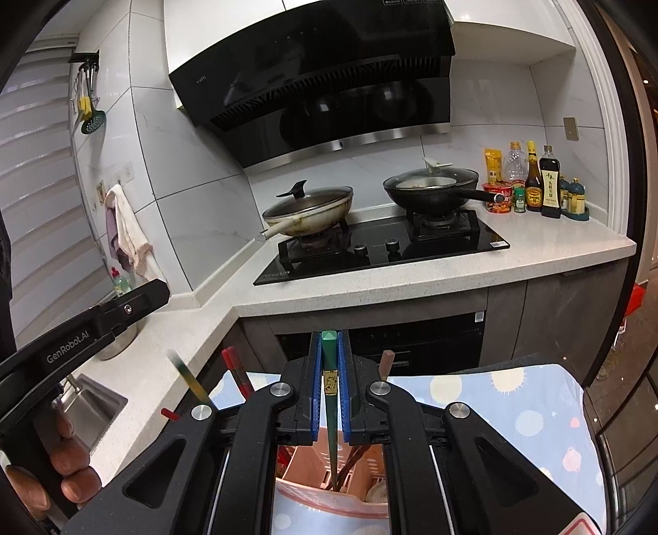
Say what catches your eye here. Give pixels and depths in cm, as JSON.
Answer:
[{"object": "green chopstick", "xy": [329, 395], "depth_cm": 11.4}, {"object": "pink holder", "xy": [329, 494], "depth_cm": 14.8}]

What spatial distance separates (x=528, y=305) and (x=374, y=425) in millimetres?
697

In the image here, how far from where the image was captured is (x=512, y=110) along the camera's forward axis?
718 mm

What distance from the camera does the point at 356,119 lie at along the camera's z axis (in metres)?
0.810

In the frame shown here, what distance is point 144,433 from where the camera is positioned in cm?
30.7

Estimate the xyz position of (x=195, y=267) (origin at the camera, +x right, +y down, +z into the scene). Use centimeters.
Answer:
(-42.6, -2.8, 72.6)

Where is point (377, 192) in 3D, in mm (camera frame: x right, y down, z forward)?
(198, -356, 1033)

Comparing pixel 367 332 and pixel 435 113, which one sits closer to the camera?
pixel 367 332

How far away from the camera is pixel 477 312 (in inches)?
22.54

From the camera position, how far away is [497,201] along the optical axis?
0.422 m

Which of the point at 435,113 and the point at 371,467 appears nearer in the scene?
the point at 371,467

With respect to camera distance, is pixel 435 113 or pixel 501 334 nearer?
pixel 501 334

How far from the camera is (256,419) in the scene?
0.202 ft

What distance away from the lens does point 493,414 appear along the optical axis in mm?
277

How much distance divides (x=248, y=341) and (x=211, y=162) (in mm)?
675

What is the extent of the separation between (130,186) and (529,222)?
4.292 ft

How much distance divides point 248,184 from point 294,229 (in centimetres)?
51.6

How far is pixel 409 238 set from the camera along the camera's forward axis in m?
0.770
